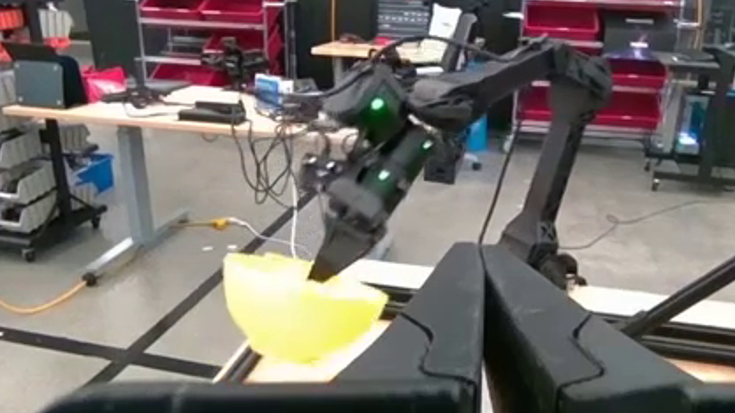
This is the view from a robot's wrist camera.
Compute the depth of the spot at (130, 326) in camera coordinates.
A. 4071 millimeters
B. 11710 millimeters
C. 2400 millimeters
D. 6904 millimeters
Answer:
C
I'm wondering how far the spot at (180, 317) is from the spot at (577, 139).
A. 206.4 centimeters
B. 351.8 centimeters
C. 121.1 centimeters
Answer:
A
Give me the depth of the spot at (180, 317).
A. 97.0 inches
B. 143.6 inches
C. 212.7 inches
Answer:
A
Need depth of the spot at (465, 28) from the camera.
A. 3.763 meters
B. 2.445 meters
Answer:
A
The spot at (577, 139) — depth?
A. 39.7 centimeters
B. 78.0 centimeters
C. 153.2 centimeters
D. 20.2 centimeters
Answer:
B
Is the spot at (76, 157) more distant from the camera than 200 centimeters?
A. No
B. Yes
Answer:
B
